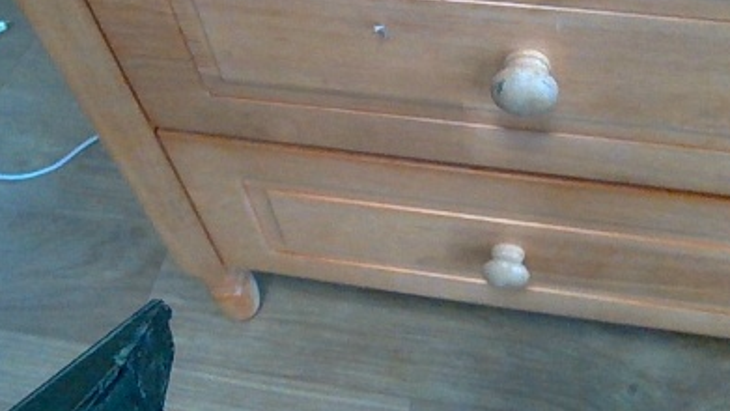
Sideways adjustment for the round pale knob seen at (521,86)? (in centimeters)
Answer: Right by 3.6 centimetres.
How far must the fingertips go to be at the drawer seen at (613,255)? (in centimeters)
Answer: About 31.1 centimetres.
